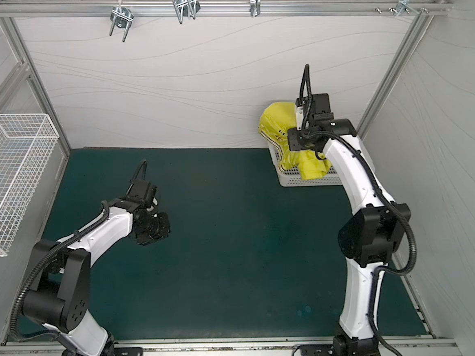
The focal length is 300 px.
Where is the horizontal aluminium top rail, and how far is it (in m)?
(174, 8), 0.685 m
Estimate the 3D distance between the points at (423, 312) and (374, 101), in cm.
69.7
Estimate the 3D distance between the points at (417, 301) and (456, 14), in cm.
81.3
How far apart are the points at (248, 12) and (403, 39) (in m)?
0.508
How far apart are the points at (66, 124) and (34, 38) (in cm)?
33.2
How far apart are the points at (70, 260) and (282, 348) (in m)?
0.620
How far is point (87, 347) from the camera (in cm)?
59.2
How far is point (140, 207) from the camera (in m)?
0.684
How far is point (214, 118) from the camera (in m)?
1.158
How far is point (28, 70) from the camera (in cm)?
94.9
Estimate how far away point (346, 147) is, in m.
0.621
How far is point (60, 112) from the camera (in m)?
1.115
